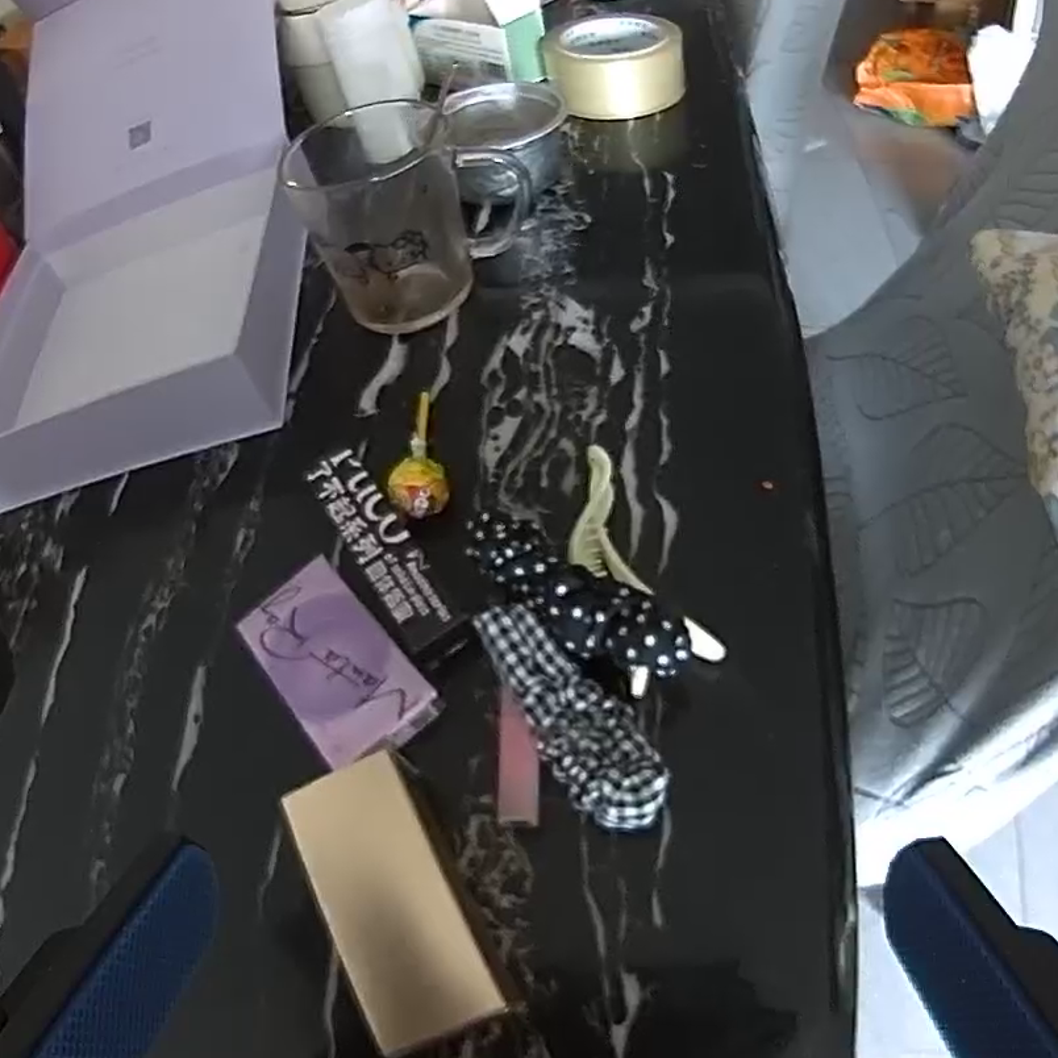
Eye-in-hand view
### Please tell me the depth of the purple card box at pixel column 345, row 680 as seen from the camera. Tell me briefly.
About 0.316 m.

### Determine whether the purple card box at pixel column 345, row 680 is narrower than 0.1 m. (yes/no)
yes

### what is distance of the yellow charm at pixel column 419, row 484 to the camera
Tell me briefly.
Roughly 0.346 m.

